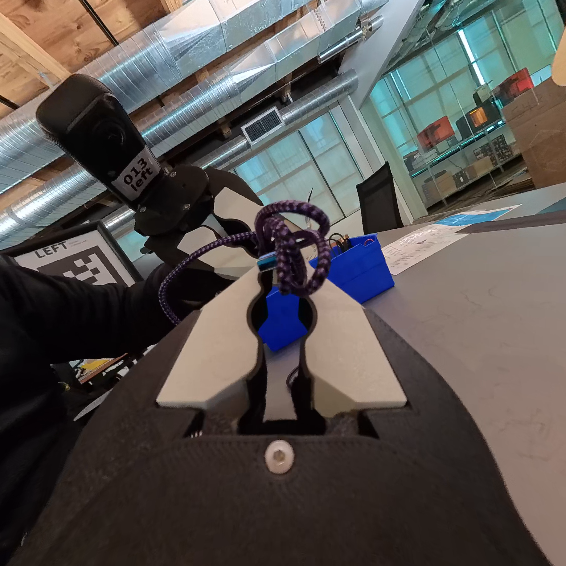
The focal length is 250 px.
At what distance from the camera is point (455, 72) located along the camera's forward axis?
473.4 centimetres

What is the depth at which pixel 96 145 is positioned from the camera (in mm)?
156

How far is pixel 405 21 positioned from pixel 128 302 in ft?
14.446

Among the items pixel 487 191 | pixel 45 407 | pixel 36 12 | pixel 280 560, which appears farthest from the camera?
pixel 487 191

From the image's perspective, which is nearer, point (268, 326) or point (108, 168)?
point (108, 168)

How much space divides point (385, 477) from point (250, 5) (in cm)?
330.7

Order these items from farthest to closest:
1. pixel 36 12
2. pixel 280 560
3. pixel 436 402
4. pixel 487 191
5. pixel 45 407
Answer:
1. pixel 487 191
2. pixel 36 12
3. pixel 45 407
4. pixel 436 402
5. pixel 280 560

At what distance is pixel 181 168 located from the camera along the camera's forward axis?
218mm

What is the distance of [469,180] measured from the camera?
14.731ft

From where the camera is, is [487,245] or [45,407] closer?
[45,407]

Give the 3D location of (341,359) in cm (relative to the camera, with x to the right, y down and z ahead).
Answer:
(1.8, 2.3, 7.4)

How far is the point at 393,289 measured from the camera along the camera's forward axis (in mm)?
449

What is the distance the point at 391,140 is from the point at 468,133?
4.328ft

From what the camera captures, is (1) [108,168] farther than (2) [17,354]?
No

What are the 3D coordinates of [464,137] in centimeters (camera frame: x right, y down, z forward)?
(329.5, -263.2, 454.9)

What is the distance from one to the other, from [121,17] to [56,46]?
2.115ft

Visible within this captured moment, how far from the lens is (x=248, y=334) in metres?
0.083

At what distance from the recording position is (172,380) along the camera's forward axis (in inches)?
2.67

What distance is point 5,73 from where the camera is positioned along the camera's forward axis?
2.229 meters

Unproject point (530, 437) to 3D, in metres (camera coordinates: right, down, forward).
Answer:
(0.140, 0.087, 0.140)

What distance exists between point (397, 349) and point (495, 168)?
19.703ft

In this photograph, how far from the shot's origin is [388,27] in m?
3.226

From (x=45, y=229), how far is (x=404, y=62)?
6.980 meters
